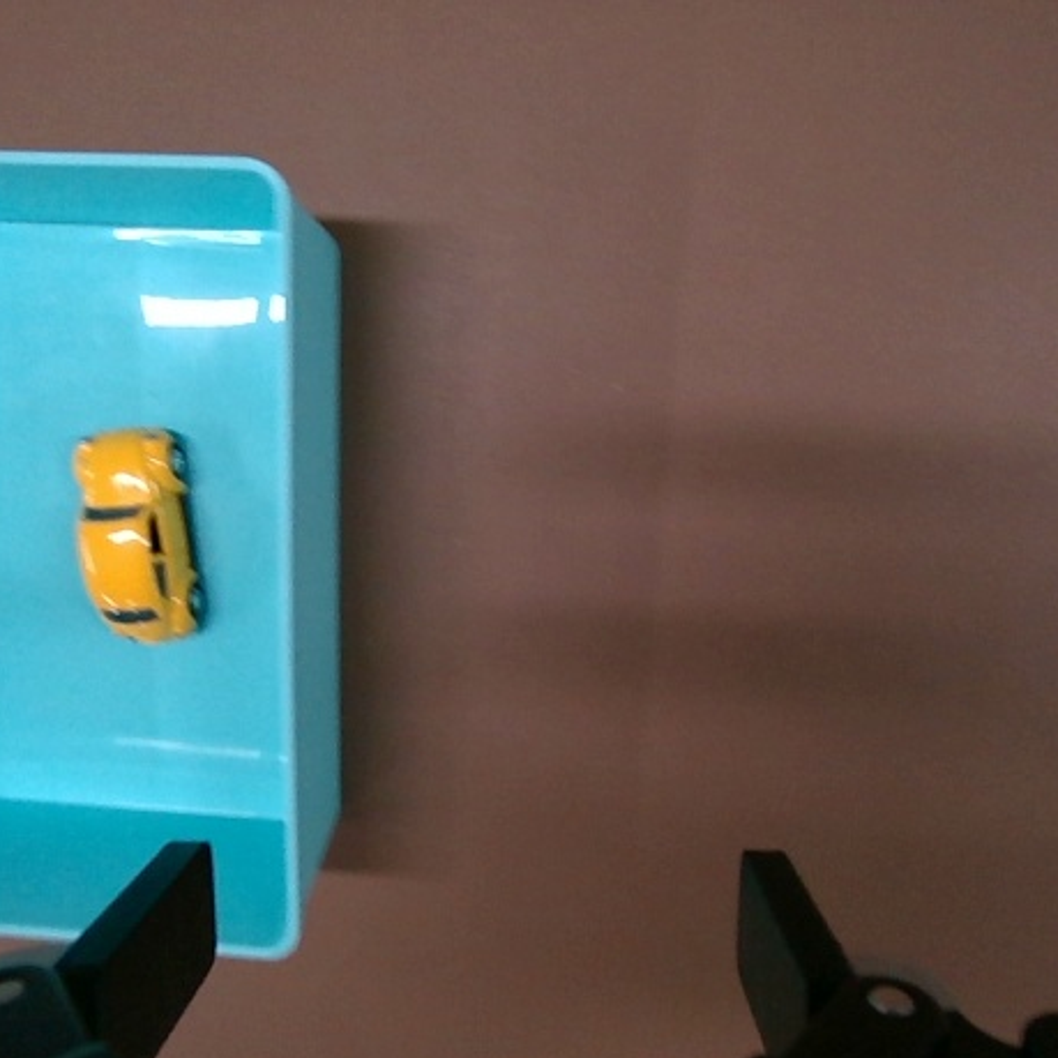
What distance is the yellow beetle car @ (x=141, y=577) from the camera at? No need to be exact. 16 inches
